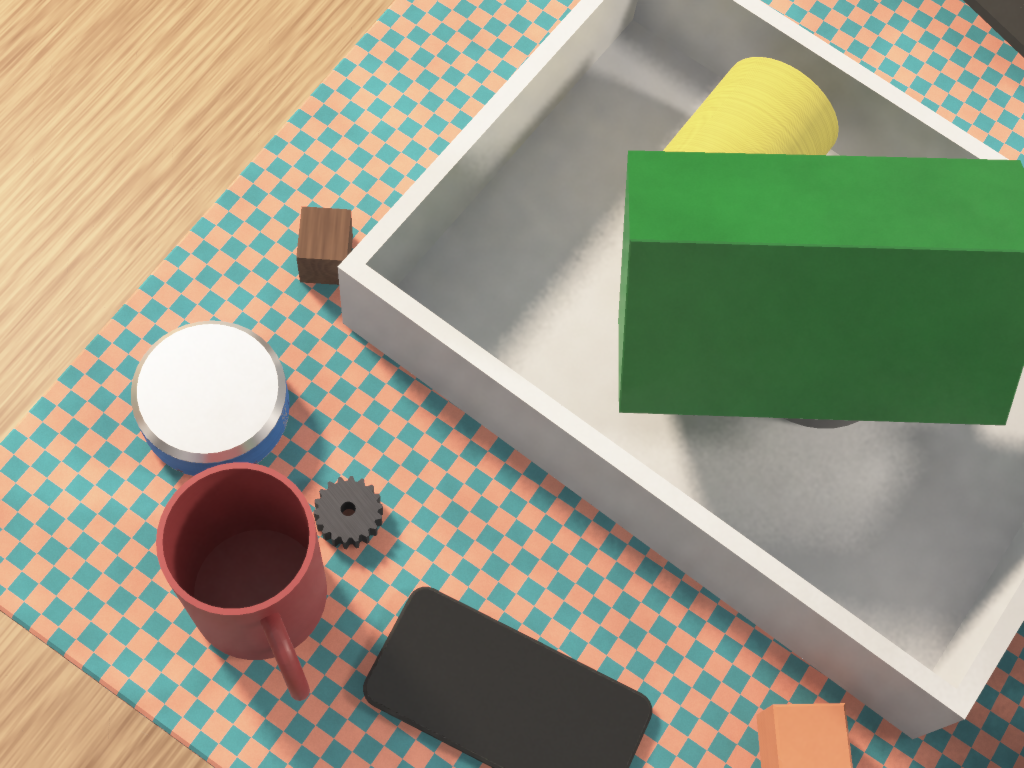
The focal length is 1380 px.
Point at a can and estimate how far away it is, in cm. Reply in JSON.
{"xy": [210, 397], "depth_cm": 76.0}
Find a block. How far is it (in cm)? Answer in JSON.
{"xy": [323, 243], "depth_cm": 80.3}
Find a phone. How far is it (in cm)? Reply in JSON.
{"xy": [501, 691], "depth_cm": 73.9}
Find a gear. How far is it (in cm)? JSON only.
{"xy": [343, 501], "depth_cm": 76.5}
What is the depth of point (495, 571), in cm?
77.2
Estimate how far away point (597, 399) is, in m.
0.812
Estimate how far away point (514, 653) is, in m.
0.748
